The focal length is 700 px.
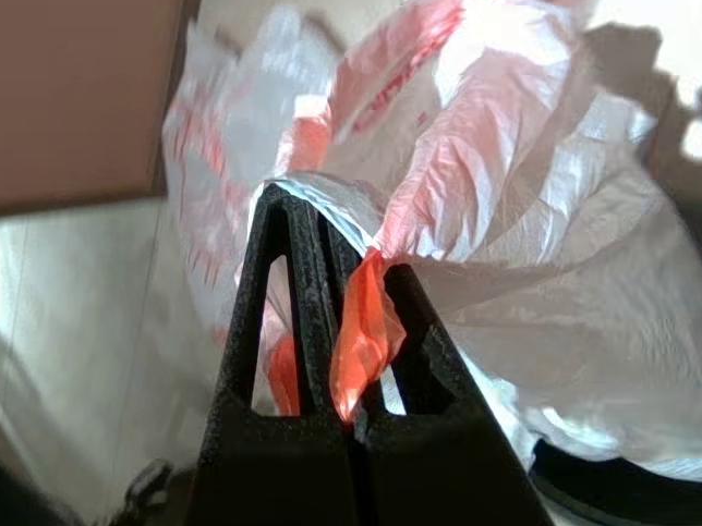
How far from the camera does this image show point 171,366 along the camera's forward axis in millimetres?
1095

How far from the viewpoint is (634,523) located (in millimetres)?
550

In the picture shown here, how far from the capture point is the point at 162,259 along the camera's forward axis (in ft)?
3.532

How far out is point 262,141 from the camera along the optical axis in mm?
827

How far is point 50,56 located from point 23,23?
5.5 cm

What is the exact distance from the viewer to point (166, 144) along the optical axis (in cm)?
85.4

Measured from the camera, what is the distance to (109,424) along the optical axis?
118.5 centimetres

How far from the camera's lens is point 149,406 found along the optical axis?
1.132m

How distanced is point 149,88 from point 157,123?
0.055m

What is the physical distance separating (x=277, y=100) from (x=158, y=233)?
0.358 metres

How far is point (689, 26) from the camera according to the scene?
2.344 ft

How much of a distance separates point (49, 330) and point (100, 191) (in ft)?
1.444

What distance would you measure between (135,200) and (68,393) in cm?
44.9

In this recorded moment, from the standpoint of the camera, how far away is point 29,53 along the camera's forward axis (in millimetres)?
740

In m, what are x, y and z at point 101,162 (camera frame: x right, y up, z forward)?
(-0.335, 0.135, 0.900)

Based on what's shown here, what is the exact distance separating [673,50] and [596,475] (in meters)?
0.417

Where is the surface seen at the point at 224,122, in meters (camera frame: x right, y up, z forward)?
(-0.158, 0.173, 0.839)

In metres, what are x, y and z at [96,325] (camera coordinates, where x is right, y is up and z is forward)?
(-0.441, -0.106, 1.169)
